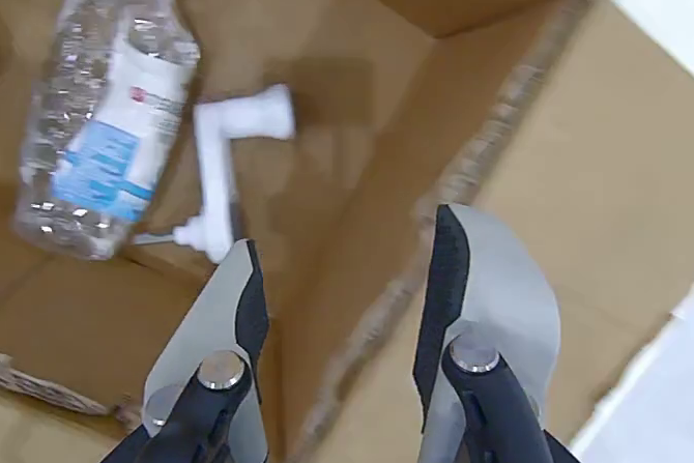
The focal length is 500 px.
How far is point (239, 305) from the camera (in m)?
0.106
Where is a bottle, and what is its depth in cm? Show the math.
Pixel: (108, 100)
Edge pixels: (47, 68), (182, 112)
Size in the image = sqrt((182 - 47)^2 + (112 - 68)^2) = 142 px
Actual size ≈ 7.7 cm
Distance = focal length * actual size / size in the image = 500 * 7.7 / 142 = 27.1 cm
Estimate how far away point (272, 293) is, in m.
0.343
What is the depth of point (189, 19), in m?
0.290
